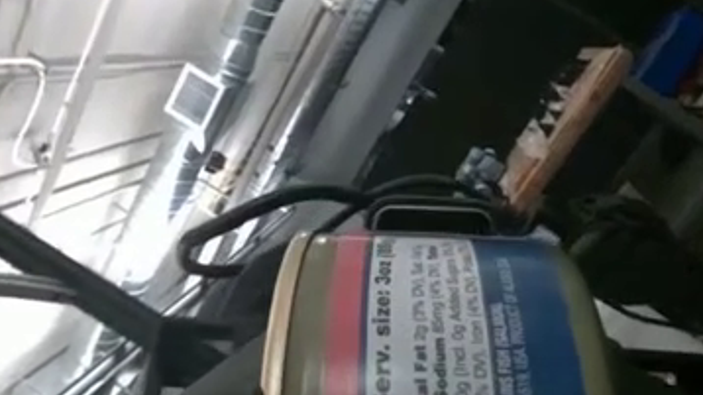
[request] Need to know how much deeper point (59, 164) is than point (354, 272).
(a) 5.6 feet (b) 1.5 feet (c) 10.8 feet (d) 2.9 feet
[reply] c
[request] How far off is point (470, 44) from point (59, 164)?
(a) 5.2 feet (b) 9.2 feet
[reply] b
[request] Now find how far point (59, 140) is from point (501, 337).
(a) 11.8 feet (b) 8.1 feet
[reply] a
[request] is point (234, 124) nearer to camera compared to point (501, 337)
(a) Yes (b) No
[reply] b
[request] Depth estimate for point (696, 321), please.
(a) 1.8 feet (b) 1.1 feet (c) 3.1 feet
[reply] a
